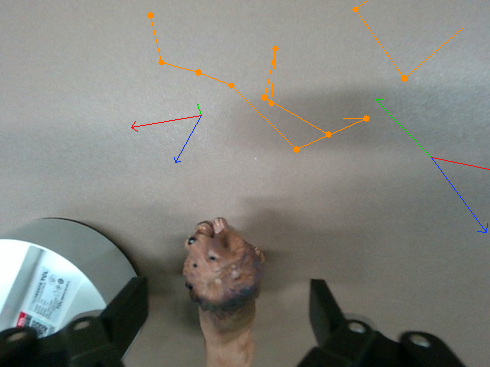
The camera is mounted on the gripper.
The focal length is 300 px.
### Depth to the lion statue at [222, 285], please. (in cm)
about 11.4 centimeters

